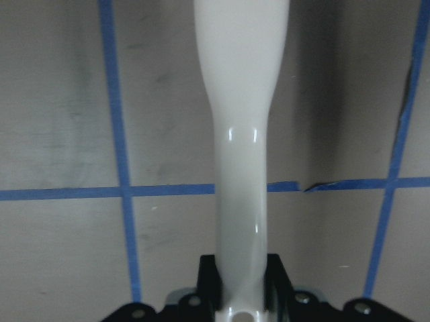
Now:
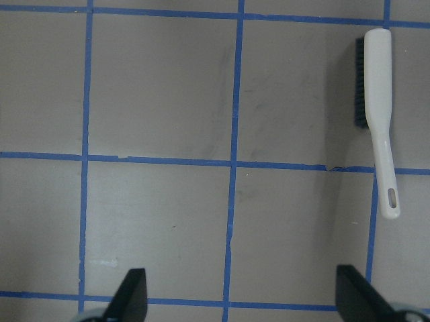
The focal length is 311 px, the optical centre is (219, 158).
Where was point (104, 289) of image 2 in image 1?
out of view
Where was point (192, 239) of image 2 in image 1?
[78, 306]
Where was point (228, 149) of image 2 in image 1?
[112, 168]
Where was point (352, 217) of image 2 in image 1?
[339, 260]
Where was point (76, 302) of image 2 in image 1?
out of view
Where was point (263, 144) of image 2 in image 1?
[177, 154]
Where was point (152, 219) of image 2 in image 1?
[4, 285]
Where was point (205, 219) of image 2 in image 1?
[92, 278]
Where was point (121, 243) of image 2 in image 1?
out of view
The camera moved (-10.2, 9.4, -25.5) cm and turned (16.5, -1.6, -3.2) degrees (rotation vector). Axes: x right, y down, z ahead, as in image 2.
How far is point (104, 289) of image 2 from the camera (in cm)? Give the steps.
Match in image 1: out of view, so can't triangulate
Depth by eye: about 52.6 cm
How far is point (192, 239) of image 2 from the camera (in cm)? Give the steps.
Match in image 1: (78, 306)
Lens distortion: small
Corrected for the turn = (78, 306) rotated by (-16.5, 1.6, 3.2) degrees = (48, 424)
Parallax in y = 424 - 239 = 185 px
Pixels from centre = 424 - 158 = 266 px
Depth = (focal length * move down - pixels from centre * move ahead) / parallax = (311 * 9.4 - 266 * (-25.5)) / 185 = (2923.4 - (-6783)) / 185 = 9706.4 / 185 = 52.5 cm
